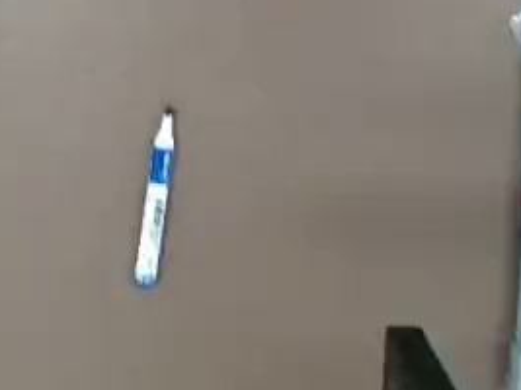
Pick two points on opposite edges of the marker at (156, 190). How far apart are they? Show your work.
Real size: about 13.6 cm
Opposite edges: (144, 287), (168, 108)
Apparent size = sqrt((168 - 144)^2 + (287 - 108)^2) = 181 px
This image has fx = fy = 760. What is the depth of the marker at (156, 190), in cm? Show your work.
Distance = focal length * real size / apparent size = 760 * 13.6 / 181 = 57.1 cm
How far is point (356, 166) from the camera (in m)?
0.567
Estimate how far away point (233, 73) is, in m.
0.566
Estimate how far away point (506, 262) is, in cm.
56.7
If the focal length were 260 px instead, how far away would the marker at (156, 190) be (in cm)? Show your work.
Distance = focal length * real size / apparent size = 260 * 13.6 / 181 = 19.5 cm
